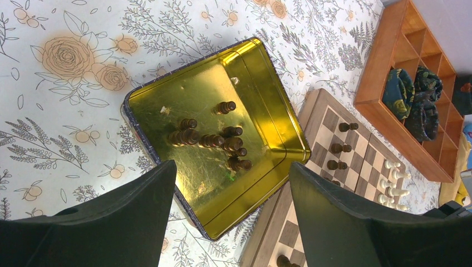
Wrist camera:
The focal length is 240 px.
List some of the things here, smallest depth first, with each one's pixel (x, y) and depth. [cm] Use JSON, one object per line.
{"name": "brown wooden chess piece", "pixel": [188, 137], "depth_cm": 24.9}
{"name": "brown wooden chess piece", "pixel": [186, 123], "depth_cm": 26.9}
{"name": "brown wooden chess piece", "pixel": [206, 141], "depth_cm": 27.8}
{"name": "brown wooden chess piece", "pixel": [230, 144], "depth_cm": 28.3}
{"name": "brown wooden chess piece", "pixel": [242, 152], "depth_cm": 28.6}
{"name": "brown wooden chess piece", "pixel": [223, 107], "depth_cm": 29.3}
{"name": "brown wooden chess piece", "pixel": [229, 131], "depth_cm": 29.4}
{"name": "brown wooden chess piece", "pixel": [234, 163], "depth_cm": 29.7}
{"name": "gold metal tray", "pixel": [239, 84], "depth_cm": 31.4}
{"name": "wooden chessboard", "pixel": [276, 232], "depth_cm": 31.4}
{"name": "brown wooden chess piece", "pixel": [335, 148], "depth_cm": 36.9}
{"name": "dark patterned cloth", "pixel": [398, 96], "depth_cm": 40.1}
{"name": "dark patterned cloth", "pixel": [422, 123], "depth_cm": 42.9}
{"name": "white chess piece", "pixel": [383, 183], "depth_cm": 43.5}
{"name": "white chess piece", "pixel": [388, 164], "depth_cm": 44.5}
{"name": "white chess piece", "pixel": [393, 192], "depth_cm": 44.5}
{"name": "dark patterned cloth", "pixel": [426, 80], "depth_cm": 46.7}
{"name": "wooden compartment box", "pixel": [403, 39], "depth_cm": 47.0}

